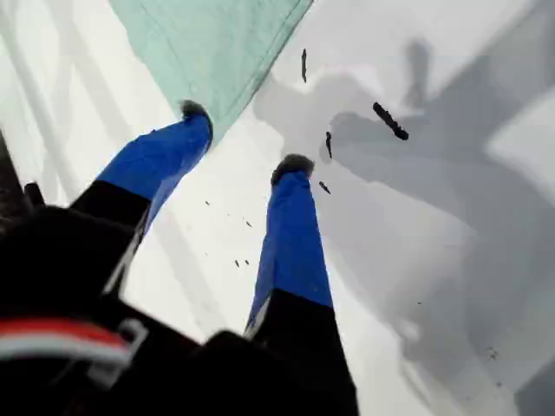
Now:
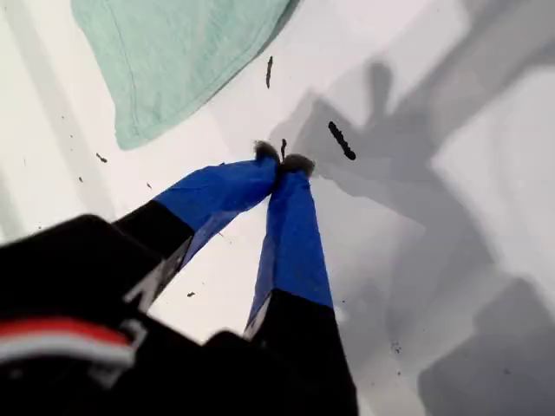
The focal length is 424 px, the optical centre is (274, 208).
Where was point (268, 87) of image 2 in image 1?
[305, 81]
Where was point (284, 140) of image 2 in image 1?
[328, 133]
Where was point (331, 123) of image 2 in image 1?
[376, 104]
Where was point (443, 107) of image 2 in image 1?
[501, 58]
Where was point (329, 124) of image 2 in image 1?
[374, 105]
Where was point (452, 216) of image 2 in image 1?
[533, 184]
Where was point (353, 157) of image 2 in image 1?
[405, 137]
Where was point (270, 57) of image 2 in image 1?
[304, 50]
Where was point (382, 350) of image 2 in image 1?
[473, 358]
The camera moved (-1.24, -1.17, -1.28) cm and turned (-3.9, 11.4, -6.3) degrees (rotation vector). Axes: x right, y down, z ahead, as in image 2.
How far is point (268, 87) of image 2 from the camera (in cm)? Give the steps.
Same point in image 1: (305, 81)
Lens distortion: small
Corrected for the turn = (305, 81) rotated by (3.9, -11.4, 6.3) degrees = (236, 48)
Parallax in y = 48 - 87 = -39 px
Pixels from centre = 48 - 208 = -160 px
Depth = (focal length * move down - pixels from centre * move ahead) / parallax = (424 * (-1.17) - (-160) * (-1.28)) / (-39) = (-496.08 - 204.8) / (-39) = -700.88 / (-39) = 18.0 cm
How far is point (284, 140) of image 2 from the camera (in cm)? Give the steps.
Same point in image 1: (328, 133)
Lens distortion: small
Corrected for the turn = (328, 133) rotated by (3.9, -11.4, 6.3) degrees = (253, 105)
Parallax in y = 105 - 140 = -35 px
Pixels from centre = 105 - 208 = -103 px
Depth = (focal length * move down - pixels from centre * move ahead) / parallax = (424 * (-1.17) - (-103) * (-1.28)) / (-35) = (-496.08 - 131.84) / (-35) = -627.92 / (-35) = 17.9 cm
